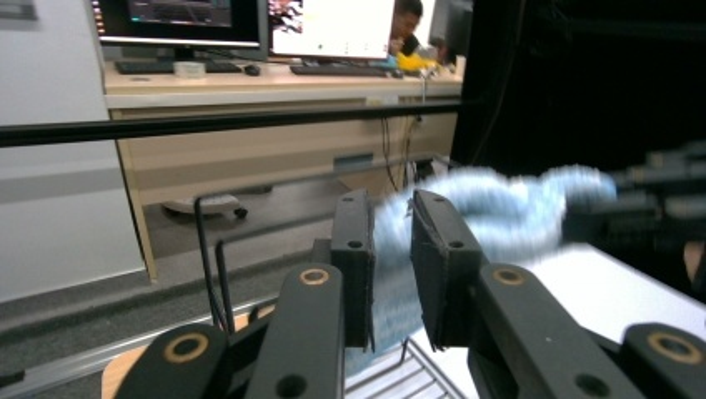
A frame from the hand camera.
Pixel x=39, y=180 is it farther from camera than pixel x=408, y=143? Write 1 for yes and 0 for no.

0

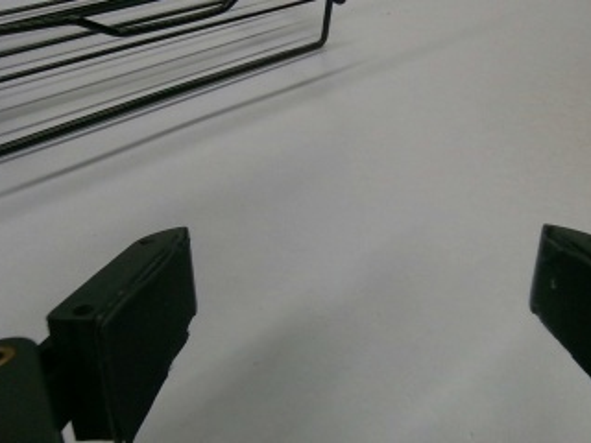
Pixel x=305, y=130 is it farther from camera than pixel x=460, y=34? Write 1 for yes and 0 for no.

0

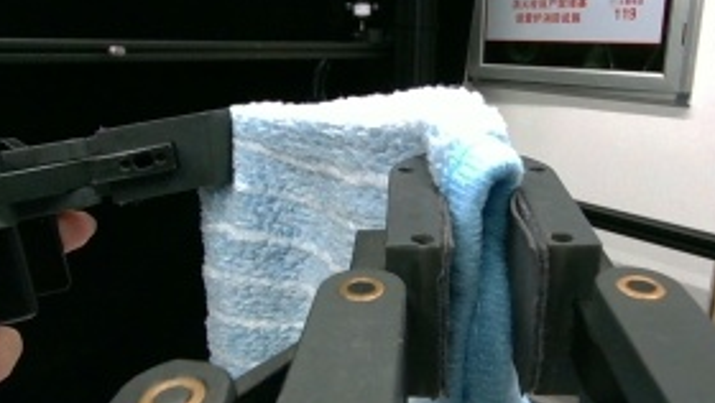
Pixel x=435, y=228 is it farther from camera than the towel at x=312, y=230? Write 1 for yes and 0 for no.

0

